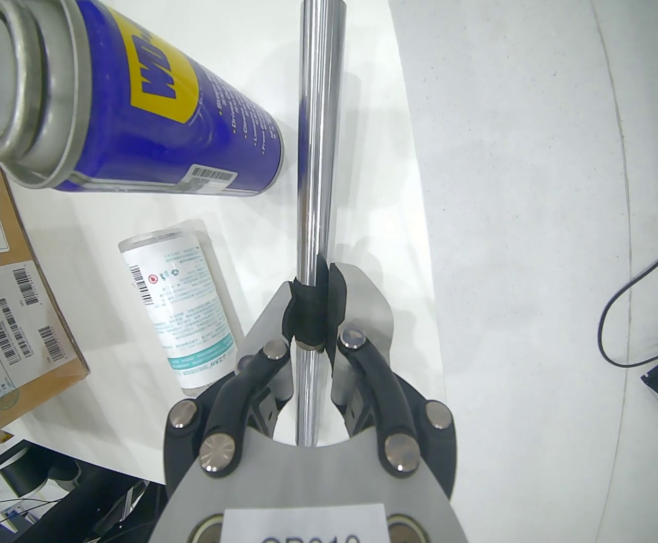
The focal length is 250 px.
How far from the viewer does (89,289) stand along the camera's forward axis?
0.198 meters

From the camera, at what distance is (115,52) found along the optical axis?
0.045 metres

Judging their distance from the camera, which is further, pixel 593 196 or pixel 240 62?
pixel 593 196

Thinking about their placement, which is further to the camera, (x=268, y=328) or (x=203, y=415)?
(x=268, y=328)

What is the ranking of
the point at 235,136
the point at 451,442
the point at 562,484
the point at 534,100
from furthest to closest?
the point at 562,484, the point at 534,100, the point at 235,136, the point at 451,442

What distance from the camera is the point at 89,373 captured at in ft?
0.769

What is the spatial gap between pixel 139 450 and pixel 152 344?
0.157 meters

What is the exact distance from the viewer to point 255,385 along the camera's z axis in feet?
0.238

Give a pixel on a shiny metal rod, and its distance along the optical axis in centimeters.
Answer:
[319, 128], 8.4 centimeters

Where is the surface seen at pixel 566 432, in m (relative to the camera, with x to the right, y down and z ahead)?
(0.711, 0.479, 0.672)

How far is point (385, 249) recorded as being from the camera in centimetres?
12.6

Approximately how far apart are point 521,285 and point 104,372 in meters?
0.811

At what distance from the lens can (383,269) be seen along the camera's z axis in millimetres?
129

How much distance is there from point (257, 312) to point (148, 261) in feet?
0.218

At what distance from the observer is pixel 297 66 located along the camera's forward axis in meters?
0.113

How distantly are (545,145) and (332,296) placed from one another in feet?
2.329

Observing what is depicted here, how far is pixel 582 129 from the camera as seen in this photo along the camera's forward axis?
1.616 feet

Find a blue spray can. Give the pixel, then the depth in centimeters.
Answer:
(153, 102), 5.5 centimeters

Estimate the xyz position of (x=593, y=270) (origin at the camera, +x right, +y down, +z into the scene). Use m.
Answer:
(0.643, 0.001, 0.554)
